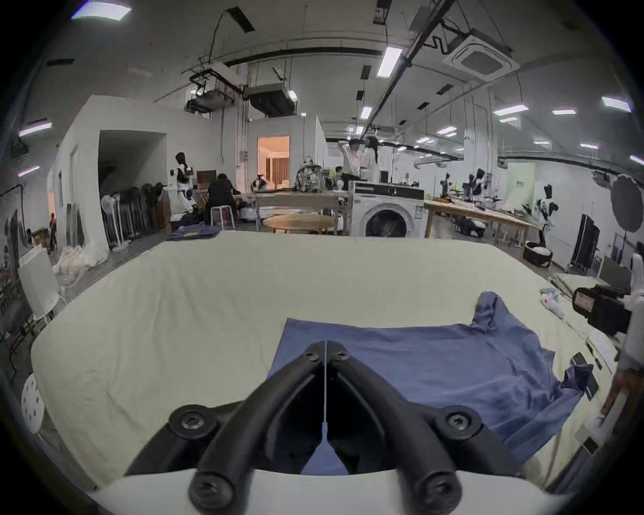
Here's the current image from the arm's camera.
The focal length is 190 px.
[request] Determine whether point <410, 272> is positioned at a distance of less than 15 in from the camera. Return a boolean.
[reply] false
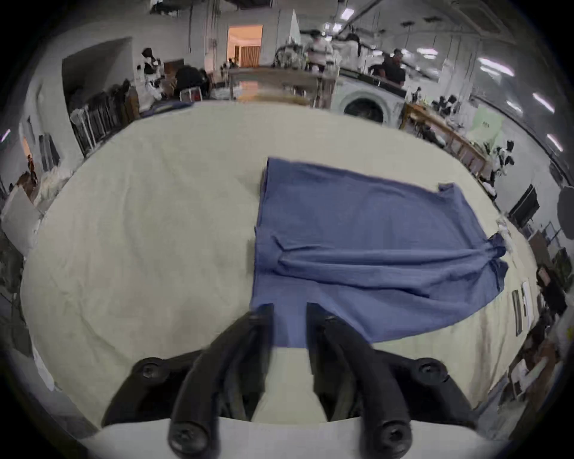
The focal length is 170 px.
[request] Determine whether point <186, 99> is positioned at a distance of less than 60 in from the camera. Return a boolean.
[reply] false
